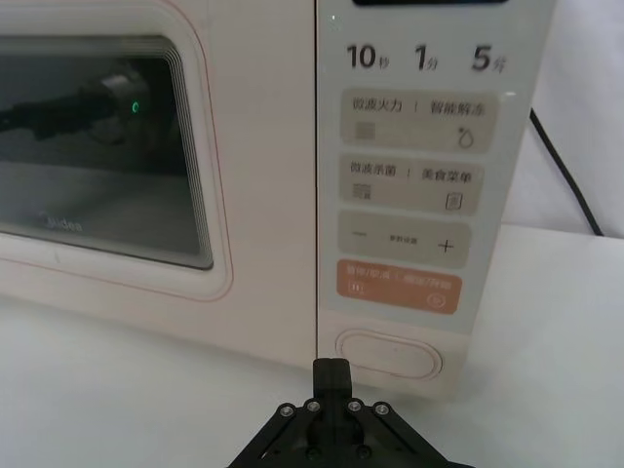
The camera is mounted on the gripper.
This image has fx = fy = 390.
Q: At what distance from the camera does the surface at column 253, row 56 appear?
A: The z-distance from the camera to the surface at column 253, row 56 is 157 mm.
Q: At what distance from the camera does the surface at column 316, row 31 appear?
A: The z-distance from the camera to the surface at column 316, row 31 is 145 mm.
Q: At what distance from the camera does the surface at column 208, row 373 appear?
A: The z-distance from the camera to the surface at column 208, row 373 is 254 mm.
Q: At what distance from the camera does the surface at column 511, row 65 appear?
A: The z-distance from the camera to the surface at column 511, row 65 is 132 mm.
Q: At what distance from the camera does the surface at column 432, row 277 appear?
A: The z-distance from the camera to the surface at column 432, row 277 is 180 mm.
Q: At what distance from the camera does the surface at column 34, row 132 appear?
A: The z-distance from the camera to the surface at column 34, row 132 is 219 mm.
